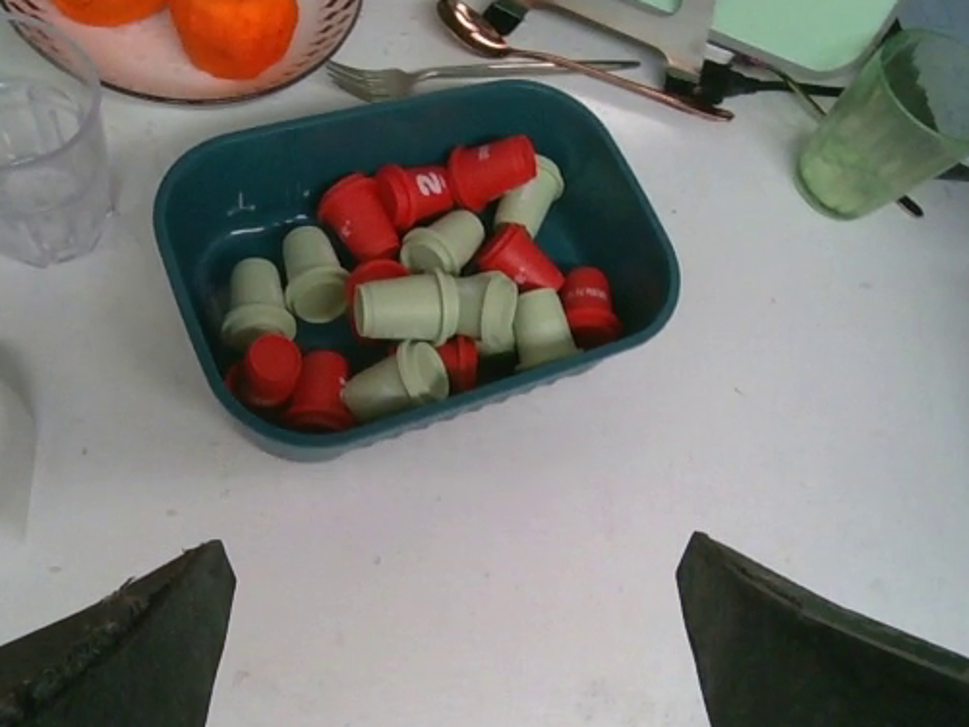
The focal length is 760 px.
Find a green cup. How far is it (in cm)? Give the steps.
Position in the image: (925, 103)
Opposite edges: (859, 78), (928, 178)
Size in the image = sqrt((928 - 859)**2 + (178 - 78)**2) = 121 px
Real size ~ 7.2 cm
Distance from the camera = focal length * real size / size in the image = 760 * 7.2 / 121 = 45.2 cm
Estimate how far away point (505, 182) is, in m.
0.41
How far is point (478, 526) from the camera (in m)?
0.39
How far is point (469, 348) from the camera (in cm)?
38.3
